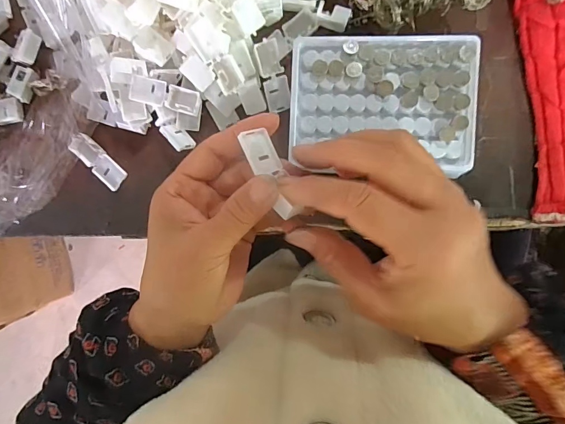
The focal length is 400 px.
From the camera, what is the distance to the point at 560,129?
322mm

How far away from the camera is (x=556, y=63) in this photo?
321 millimetres

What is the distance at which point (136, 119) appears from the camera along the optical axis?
31.7cm

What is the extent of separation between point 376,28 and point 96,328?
302 millimetres

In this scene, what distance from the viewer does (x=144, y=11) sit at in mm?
273

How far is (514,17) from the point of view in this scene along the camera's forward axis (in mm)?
323

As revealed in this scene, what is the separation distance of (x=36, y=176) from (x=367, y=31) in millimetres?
299

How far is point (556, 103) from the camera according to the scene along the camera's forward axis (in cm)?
32.2

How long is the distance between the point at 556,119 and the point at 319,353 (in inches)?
9.80

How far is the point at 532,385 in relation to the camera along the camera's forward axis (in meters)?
0.226

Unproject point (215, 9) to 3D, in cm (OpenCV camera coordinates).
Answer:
(-4.9, -14.4, 28.1)

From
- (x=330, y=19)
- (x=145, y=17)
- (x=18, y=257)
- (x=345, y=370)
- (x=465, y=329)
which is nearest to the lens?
(x=465, y=329)

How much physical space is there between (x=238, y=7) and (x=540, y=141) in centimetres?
24.9

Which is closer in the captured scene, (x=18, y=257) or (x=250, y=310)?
(x=250, y=310)

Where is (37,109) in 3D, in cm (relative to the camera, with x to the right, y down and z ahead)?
(-21.6, -9.0, 33.0)

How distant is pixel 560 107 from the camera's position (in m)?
0.322

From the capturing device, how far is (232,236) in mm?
223

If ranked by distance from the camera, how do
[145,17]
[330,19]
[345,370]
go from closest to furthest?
[345,370]
[145,17]
[330,19]

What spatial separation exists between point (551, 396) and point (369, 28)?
27.0 centimetres

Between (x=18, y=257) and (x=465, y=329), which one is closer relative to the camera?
(x=465, y=329)

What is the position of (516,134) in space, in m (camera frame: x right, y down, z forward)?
(0.177, -0.060, 0.328)

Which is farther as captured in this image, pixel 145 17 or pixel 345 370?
pixel 145 17

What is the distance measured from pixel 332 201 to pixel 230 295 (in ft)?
0.335
